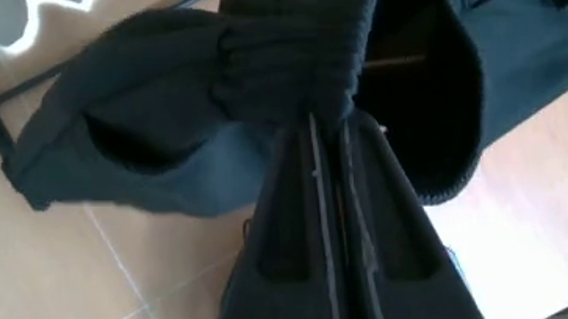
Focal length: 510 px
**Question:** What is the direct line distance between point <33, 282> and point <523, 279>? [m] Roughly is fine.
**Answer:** Looks like 1.3 meters.

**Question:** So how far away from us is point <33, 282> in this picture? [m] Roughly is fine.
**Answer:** 1.3 meters.

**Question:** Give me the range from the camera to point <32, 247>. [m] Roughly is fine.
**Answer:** I'd say 1.3 meters.

